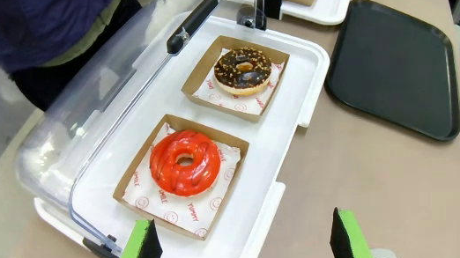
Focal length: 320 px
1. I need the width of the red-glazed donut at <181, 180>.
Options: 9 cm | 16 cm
9 cm
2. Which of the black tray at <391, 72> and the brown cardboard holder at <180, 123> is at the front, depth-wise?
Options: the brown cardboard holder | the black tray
the brown cardboard holder
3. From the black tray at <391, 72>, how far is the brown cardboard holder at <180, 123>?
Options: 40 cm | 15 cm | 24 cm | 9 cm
40 cm
